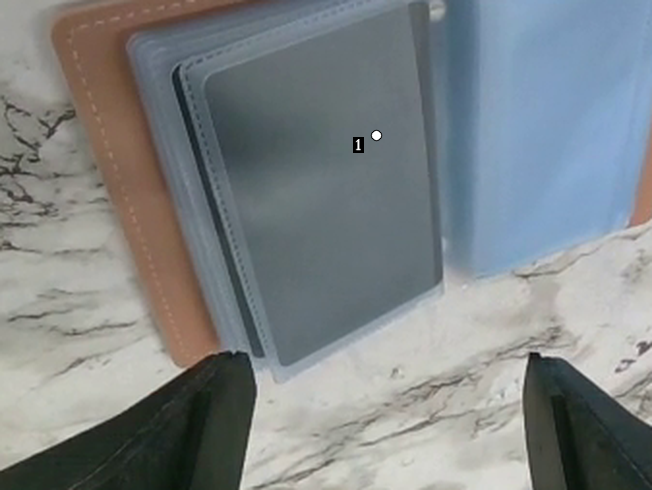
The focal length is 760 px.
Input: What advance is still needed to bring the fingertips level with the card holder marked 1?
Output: 5.6 centimetres
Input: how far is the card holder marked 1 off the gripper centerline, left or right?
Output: left 0.3 centimetres
